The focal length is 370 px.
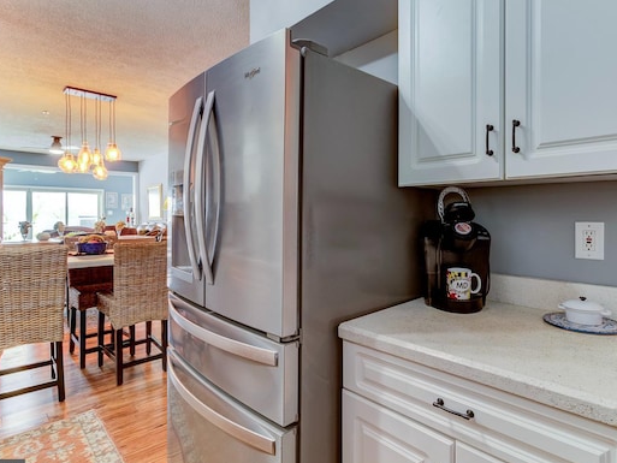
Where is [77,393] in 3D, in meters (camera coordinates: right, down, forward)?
(-1.54, 1.09, 2.55)

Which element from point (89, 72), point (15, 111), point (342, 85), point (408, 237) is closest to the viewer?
point (342, 85)

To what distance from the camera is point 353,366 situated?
46.0 inches

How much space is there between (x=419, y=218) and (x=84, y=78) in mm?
4166

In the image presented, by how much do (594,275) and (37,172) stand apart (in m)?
11.5

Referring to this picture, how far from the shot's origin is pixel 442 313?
4.34 ft

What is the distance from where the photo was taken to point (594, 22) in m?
0.95

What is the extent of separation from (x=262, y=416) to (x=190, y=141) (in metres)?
0.99

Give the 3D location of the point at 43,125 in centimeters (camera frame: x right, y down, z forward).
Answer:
(-427, -171, 621)

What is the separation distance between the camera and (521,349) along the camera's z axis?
0.95 meters

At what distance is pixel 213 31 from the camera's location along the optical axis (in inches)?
122

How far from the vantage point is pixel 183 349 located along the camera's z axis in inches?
61.0

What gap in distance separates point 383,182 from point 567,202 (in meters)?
0.67

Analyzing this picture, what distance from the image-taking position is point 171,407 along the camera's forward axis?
166 centimetres

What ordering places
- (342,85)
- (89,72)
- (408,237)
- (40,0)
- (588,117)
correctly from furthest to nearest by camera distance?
(89,72) → (40,0) → (408,237) → (342,85) → (588,117)

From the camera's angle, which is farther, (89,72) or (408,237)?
(89,72)

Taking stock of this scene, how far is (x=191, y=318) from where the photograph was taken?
1.47 m

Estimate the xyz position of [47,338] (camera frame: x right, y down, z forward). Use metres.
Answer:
(-1.64, 0.68, 2.41)

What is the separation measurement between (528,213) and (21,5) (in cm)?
352

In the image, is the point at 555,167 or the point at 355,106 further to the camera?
the point at 355,106

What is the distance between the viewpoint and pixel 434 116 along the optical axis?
1.29m

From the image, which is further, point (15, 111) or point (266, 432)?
point (15, 111)

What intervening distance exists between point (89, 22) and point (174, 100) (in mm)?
1999
